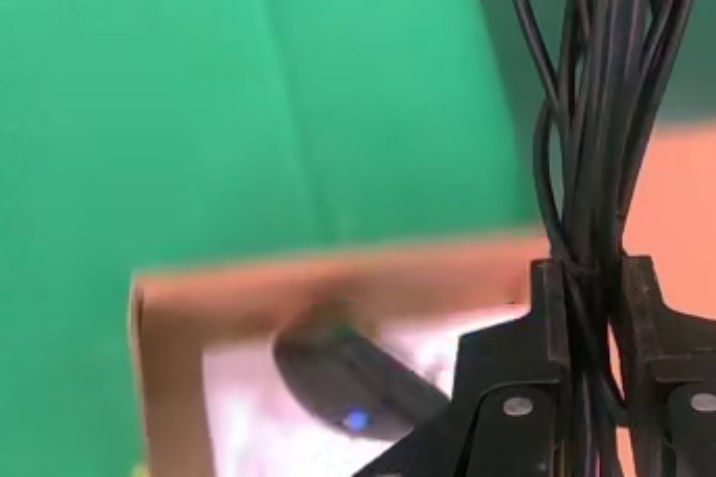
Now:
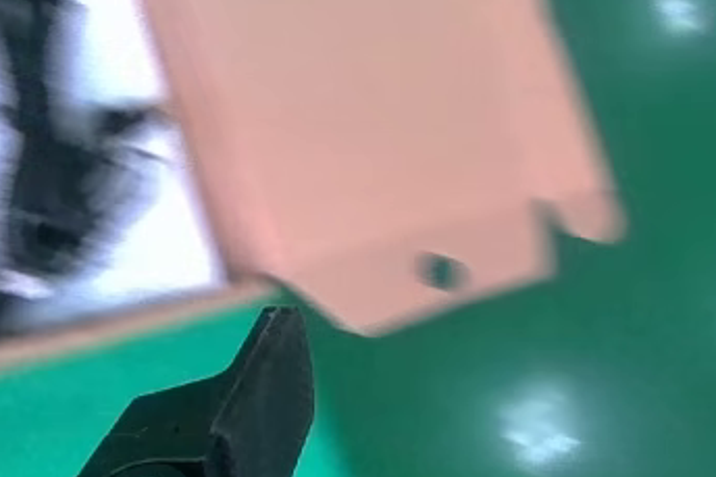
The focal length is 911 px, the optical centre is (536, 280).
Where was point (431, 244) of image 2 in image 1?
out of view
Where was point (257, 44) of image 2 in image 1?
hidden
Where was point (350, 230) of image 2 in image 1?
out of view
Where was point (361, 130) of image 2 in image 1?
out of view
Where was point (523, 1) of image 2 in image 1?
out of view
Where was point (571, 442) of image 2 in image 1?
out of view
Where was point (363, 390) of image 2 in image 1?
out of view
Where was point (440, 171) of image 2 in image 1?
out of view
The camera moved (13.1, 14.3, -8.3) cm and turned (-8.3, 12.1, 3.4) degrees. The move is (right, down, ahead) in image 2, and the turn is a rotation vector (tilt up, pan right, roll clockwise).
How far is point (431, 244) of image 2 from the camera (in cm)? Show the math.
In image 1: out of view, so can't triangulate
Depth ≈ 51.5 cm
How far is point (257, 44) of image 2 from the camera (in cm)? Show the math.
In image 1: hidden, so can't triangulate
Depth ≈ 46.8 cm
